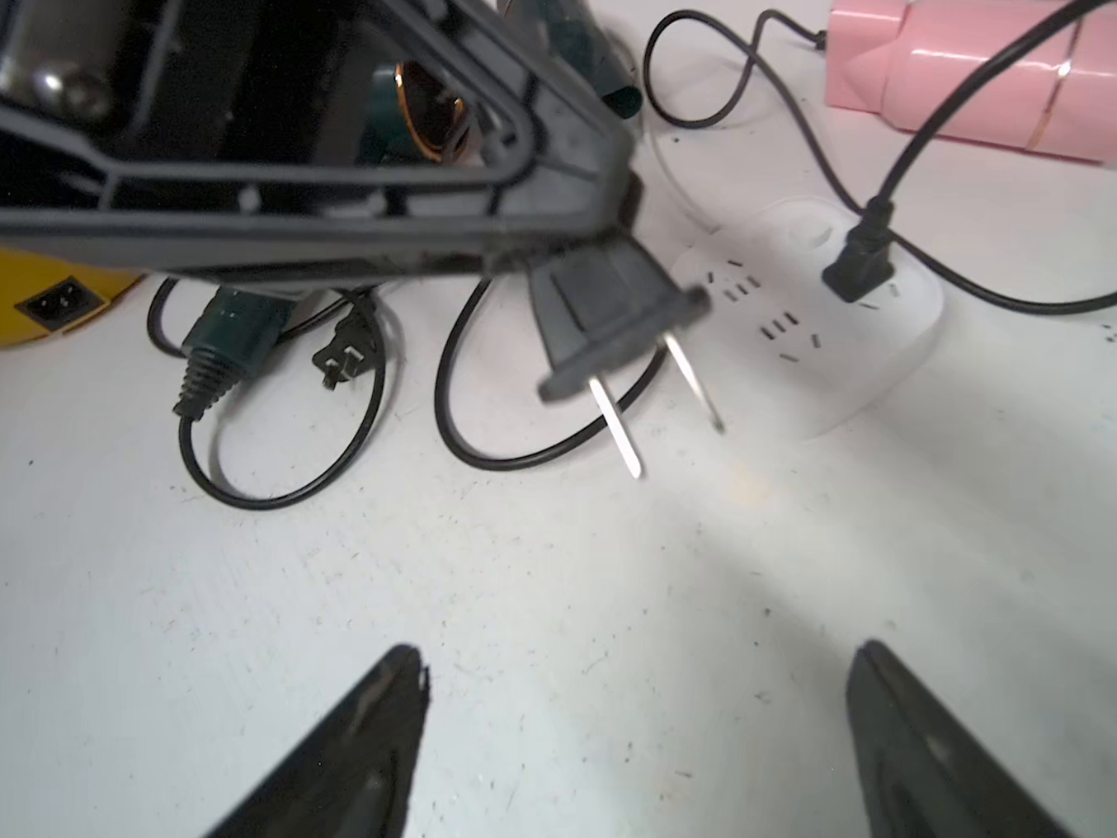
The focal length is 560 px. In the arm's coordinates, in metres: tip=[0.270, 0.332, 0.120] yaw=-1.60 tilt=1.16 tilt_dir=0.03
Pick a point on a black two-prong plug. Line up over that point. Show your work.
Black two-prong plug: pixel (611, 307)
Going straight down, the gripper lands at: (688, 755)
Gap right in the picture ≈ 0.003 m
Gap up in the picture ≈ 0.033 m
Picture right, in the arm's axes = (cos(yaw), sin(yaw)) = (cos(-1.60), sin(-1.60)) = (-0.029, -1.000)
Picture up, in the arm's axes = (-sin(yaw), cos(yaw)) = (1.000, -0.029)
Move = gap right × picture right + gap up × picture up = 0.003 × (-0.029, -1.000) + 0.033 × (1.000, -0.029) = (0.033, -0.004) m
Target = tip + move = (0.270, 0.332) + (0.033, -0.004) = (0.303, 0.328) m
Distance to move = √(0.033² + (-0.004)²) = 0.033 m
Lined up before moving (within 0.02 m)? 0.033 ≥ 0.02, so no
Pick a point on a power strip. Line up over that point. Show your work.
Power strip: pixel (793, 355)
Going straight down, the gripper lands at: (688, 755)
Gap right in the picture ≈ 0.051 m
Gap up in the picture ≈ 0.121 m
Picture right, in the arm's axes = (cos(yaw), sin(yaw)) = (cos(-1.60), sin(-1.60)) = (-0.029, -1.000)
Picture up, in the arm's axes = (-sin(yaw), cos(yaw)) = (1.000, -0.029)
Move = gap right × picture right + gap up × picture up = 0.051 × (-0.029, -1.000) + 0.121 × (1.000, -0.029) = (0.120, -0.055) m
Target = tip + move = (0.270, 0.332) + (0.120, -0.055) = (0.390, 0.277) m
Distance to move = √(0.120² + (-0.055)²) = 0.132 m
Lined up before moving (within 0.02 m)? 0.132 ≥ 0.02, so no
